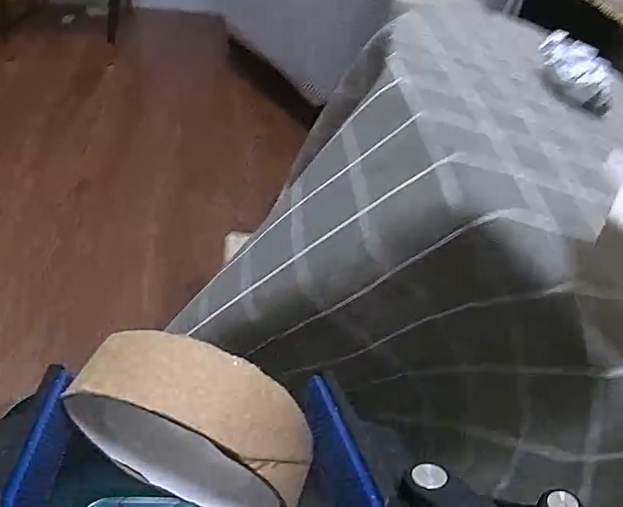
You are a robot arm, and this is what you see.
measured depth of the cardboard tape core seen at (193, 429) ... 8.5 cm
camera depth of the checked table seen at (470, 235) ... 18.2 cm
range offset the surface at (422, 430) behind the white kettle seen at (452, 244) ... not in view
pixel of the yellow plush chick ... not in frame
